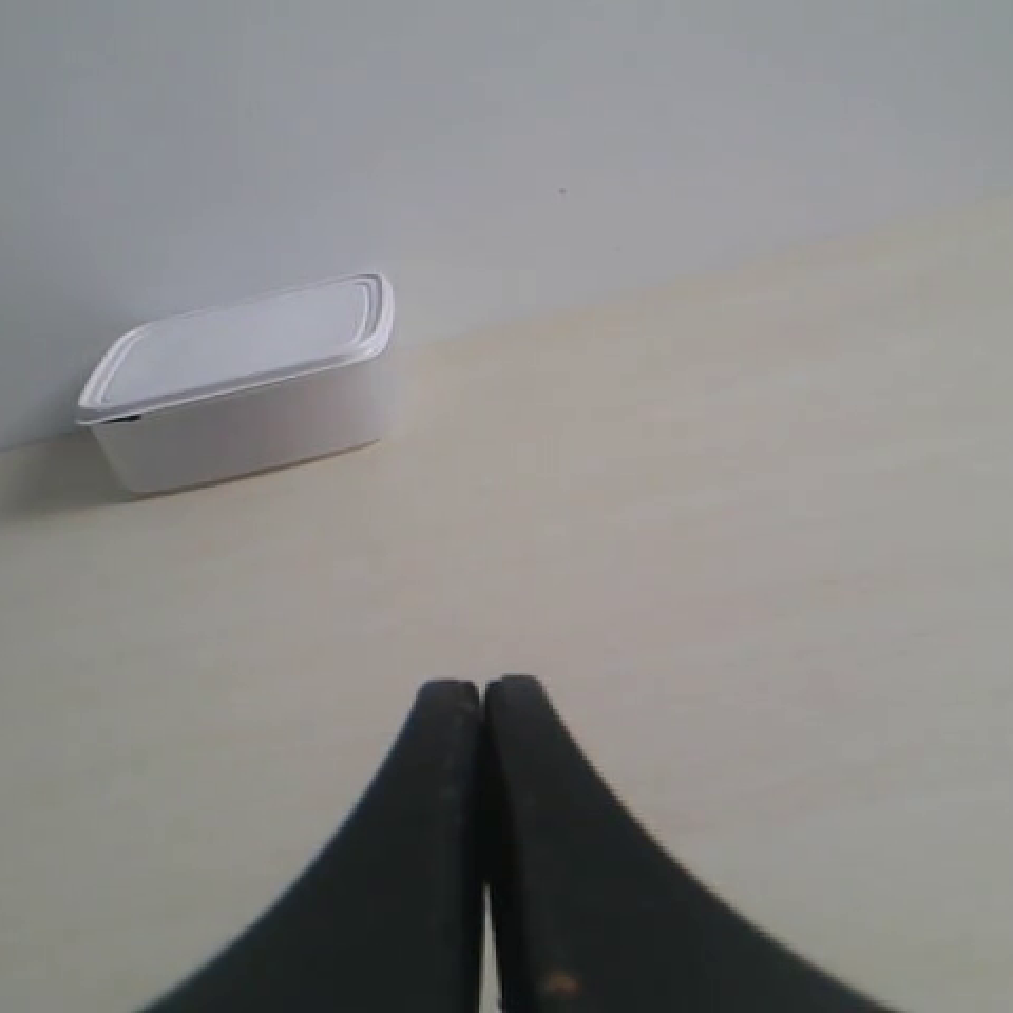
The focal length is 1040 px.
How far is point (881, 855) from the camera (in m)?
0.312
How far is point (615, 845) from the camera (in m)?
0.081
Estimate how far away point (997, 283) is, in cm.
60.0
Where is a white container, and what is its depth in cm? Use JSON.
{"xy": [273, 380], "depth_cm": 57.7}
